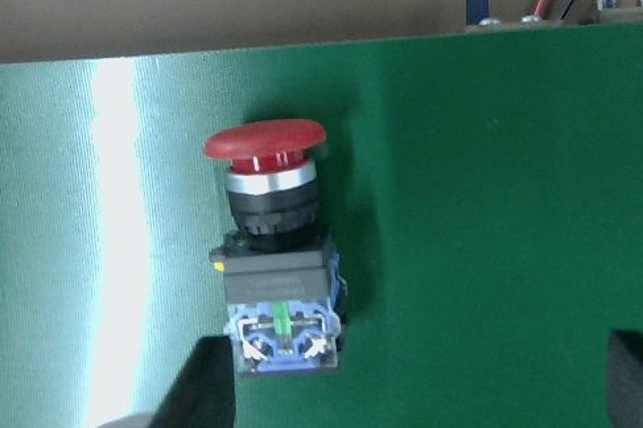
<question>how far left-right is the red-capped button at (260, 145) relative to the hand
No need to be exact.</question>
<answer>left: 5 cm</answer>
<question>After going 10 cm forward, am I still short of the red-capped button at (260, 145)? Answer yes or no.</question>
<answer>no</answer>
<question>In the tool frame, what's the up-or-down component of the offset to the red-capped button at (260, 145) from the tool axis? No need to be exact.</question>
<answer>up: 5 cm</answer>
